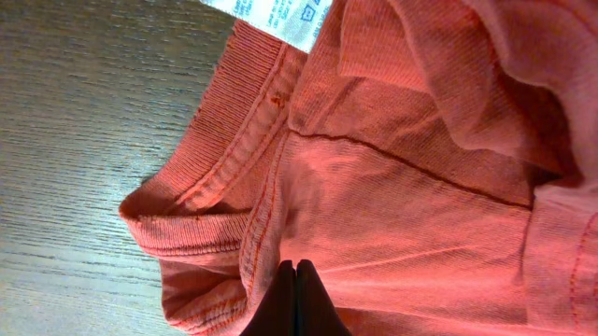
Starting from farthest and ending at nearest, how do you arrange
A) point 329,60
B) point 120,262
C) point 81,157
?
point 120,262 → point 81,157 → point 329,60

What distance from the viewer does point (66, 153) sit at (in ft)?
0.365

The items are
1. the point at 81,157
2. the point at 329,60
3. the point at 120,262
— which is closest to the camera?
the point at 329,60

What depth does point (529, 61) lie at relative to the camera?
7.1 centimetres

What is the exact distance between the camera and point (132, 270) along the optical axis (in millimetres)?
141

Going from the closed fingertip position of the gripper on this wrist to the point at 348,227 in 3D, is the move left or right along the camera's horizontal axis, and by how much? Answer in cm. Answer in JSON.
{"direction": "right", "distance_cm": 1.8}

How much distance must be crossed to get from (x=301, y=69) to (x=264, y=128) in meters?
0.021

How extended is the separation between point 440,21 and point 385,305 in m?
0.109

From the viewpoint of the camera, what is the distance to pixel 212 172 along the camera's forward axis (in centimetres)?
10.5

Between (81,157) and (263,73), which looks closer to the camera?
(263,73)

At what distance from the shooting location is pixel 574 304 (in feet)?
0.364

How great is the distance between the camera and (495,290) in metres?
0.115

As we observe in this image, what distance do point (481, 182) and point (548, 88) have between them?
3.2 centimetres

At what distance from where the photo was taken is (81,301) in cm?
15.9

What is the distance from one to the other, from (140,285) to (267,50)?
0.128 metres

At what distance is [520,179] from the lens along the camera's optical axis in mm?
93

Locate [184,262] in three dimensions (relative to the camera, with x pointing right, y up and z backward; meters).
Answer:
(-0.048, -0.039, -0.125)

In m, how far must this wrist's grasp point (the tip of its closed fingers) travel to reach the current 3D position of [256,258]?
0.020

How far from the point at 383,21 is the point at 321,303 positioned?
0.220 feet

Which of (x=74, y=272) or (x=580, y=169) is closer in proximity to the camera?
(x=580, y=169)

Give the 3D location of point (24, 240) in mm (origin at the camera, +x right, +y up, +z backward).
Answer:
(-129, -34, -140)

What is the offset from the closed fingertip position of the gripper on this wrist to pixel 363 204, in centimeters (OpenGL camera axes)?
(2.2, 2.1, -0.8)

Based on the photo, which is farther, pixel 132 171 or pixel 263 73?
pixel 132 171

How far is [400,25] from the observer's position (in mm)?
73

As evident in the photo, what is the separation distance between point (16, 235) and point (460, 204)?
0.189 m

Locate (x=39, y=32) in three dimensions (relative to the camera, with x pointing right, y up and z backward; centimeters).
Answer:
(-7.8, 4.1, -9.0)

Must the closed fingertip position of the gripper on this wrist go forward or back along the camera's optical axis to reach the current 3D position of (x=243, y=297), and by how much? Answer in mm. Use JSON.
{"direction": "forward", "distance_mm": 29}
